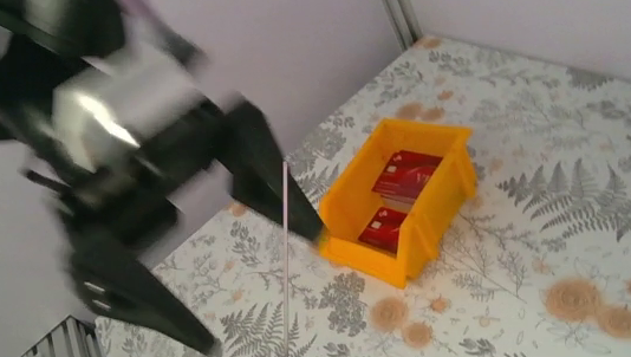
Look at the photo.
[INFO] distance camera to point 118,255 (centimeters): 22
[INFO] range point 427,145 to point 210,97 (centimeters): 33
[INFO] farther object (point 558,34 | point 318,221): point 558,34
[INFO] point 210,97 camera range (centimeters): 75
